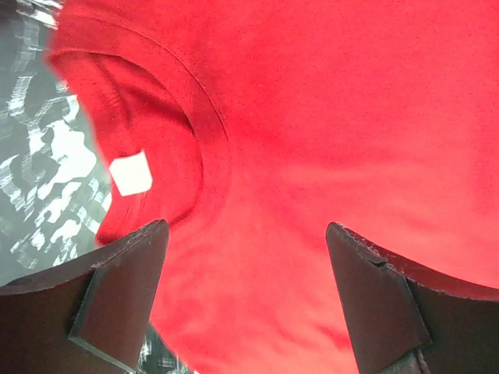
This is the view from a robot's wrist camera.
Hey, if the robot just pushed the gripper straight forward, would it end up more than 3.9 centimeters off from the red cloth near [284, 118]?
[a] Yes [b] No
[b]
Sideways direction to move the gripper away from the small white label?
[a] left [b] right
[b]
